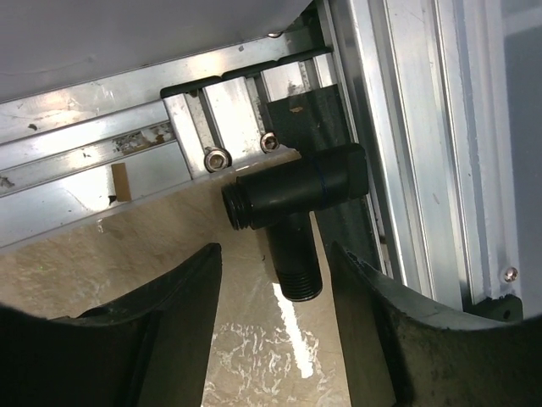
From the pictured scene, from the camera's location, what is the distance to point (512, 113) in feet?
0.639

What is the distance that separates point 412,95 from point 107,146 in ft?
0.482

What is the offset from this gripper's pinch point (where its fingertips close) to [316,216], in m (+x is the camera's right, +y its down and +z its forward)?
(0.021, -0.014, 0.025)

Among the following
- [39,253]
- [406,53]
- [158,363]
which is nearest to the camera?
[158,363]

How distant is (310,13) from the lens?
0.174m

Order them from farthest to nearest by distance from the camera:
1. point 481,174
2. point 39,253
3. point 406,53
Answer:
1. point 481,174
2. point 406,53
3. point 39,253

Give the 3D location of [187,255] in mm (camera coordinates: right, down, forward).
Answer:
(-41, 21, 152)

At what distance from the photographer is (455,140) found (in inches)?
7.09

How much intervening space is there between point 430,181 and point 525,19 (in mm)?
105

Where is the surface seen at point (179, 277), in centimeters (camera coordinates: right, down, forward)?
(-2.9, 2.1, 10.0)

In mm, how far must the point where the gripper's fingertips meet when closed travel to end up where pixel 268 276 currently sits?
25

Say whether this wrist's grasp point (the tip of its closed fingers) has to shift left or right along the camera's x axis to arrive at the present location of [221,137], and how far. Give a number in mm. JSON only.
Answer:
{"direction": "left", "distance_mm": 25}

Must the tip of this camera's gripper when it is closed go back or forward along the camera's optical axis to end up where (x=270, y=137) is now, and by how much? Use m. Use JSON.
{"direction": "forward", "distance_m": 0.019}

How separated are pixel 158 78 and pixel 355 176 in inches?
3.99

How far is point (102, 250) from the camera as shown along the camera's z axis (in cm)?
13.9

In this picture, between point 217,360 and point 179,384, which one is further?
point 217,360

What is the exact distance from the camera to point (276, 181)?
13.4 centimetres

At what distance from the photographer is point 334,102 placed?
176 mm

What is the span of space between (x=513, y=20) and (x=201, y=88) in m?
0.173

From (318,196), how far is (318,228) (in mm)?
37

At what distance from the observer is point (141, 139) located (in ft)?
0.488

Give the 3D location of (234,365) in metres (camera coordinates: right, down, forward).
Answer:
(-0.022, 0.081, 0.170)

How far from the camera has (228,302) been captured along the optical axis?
163mm

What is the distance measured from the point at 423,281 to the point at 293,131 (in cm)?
11.5

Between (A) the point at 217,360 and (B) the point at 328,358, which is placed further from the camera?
(B) the point at 328,358

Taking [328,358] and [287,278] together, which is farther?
[328,358]

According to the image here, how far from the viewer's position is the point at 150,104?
0.487 feet
